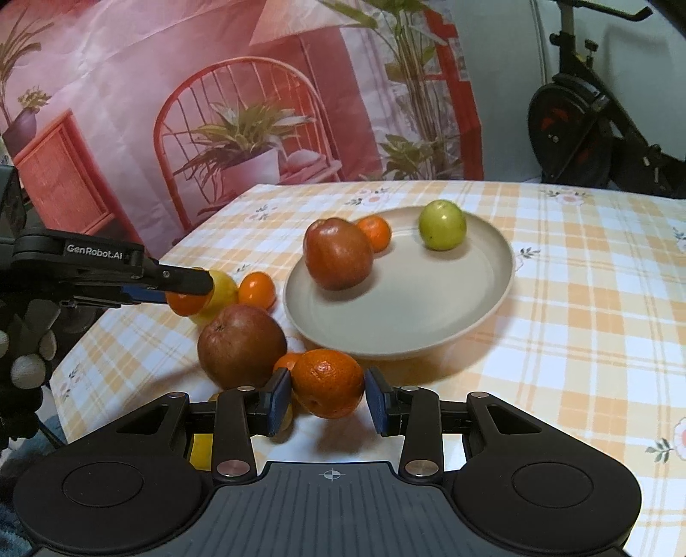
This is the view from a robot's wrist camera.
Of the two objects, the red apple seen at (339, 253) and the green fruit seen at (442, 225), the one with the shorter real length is the green fruit.
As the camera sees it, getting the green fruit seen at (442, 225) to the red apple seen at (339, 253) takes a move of 91 millimeters left, 27 millimeters down and 3 millimeters back.
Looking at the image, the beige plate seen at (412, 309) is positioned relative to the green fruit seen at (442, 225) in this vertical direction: down.
